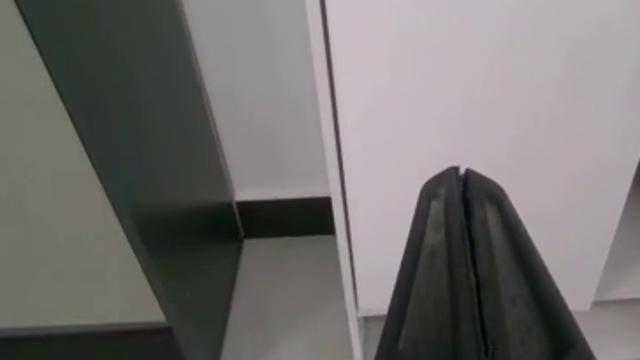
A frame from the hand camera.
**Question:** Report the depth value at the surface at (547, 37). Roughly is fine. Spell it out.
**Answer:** three hundred eighty-eight millimetres

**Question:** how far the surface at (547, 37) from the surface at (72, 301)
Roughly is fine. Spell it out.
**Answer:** five hundred nine millimetres

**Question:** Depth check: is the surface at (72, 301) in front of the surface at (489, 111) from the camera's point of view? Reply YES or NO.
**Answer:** NO

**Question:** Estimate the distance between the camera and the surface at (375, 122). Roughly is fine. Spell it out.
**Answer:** four hundred forty-eight millimetres

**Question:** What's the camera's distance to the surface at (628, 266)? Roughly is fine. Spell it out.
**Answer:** six hundred four millimetres

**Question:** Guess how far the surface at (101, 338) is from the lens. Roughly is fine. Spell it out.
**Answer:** six hundred seventy-two millimetres

